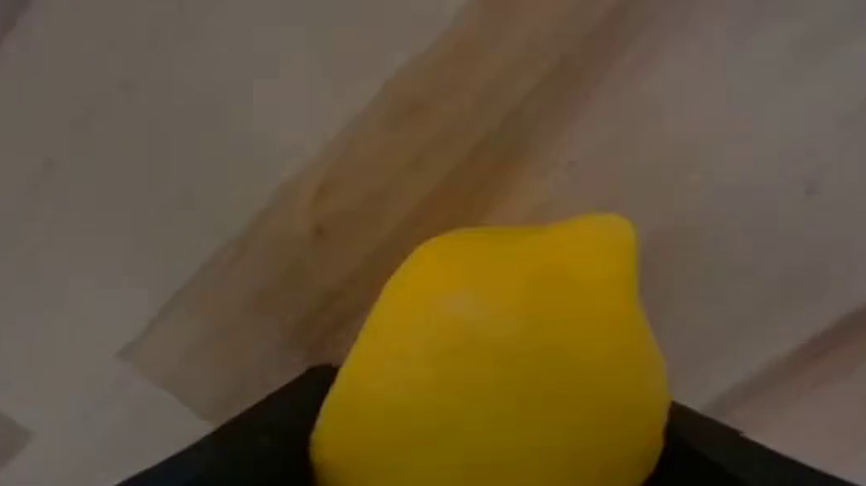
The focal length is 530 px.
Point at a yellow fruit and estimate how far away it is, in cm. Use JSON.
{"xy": [488, 434], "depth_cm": 7.0}
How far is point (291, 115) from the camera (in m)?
0.088
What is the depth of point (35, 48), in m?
0.081
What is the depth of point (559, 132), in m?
0.092
